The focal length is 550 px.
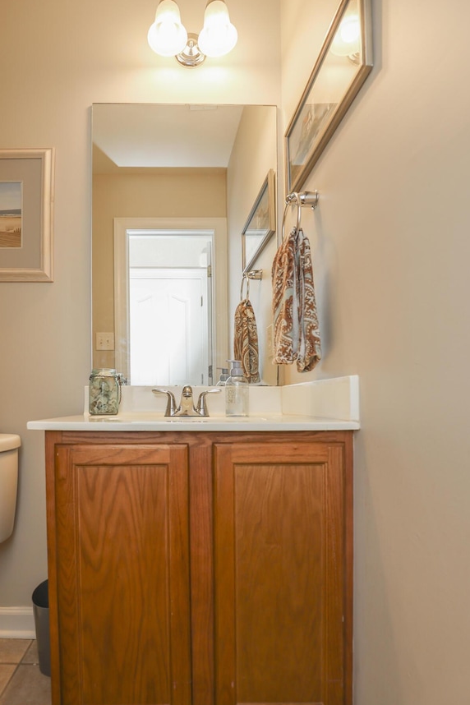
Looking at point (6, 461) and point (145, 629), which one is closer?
point (145, 629)

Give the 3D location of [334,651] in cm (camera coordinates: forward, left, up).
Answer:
(128, -23, -70)

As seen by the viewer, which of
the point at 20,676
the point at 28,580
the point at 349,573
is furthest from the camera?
the point at 28,580

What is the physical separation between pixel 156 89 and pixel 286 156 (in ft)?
1.89

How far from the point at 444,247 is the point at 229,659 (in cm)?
104

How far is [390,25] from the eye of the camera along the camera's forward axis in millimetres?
1046

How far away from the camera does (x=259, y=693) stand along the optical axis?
1281 millimetres

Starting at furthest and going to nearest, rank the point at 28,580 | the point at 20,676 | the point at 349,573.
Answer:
the point at 28,580
the point at 20,676
the point at 349,573

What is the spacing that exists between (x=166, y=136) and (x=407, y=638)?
1.80 m

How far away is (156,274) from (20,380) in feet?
2.11

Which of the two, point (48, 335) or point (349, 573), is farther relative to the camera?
point (48, 335)

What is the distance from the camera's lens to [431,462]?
889mm

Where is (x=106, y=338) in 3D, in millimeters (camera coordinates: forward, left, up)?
(2020, 476, 53)

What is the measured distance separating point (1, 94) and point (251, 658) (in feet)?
6.86

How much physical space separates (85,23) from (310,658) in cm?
226

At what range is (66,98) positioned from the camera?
6.81 feet

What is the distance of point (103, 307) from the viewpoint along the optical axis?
6.64ft

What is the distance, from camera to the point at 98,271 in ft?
6.67

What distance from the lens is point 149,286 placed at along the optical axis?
2.01m

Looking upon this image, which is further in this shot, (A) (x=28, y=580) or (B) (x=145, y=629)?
(A) (x=28, y=580)

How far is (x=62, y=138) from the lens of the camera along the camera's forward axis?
207 cm

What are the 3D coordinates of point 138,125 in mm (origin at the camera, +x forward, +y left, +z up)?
(2068, 364, 856)

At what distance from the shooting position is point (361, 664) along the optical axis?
1216 millimetres
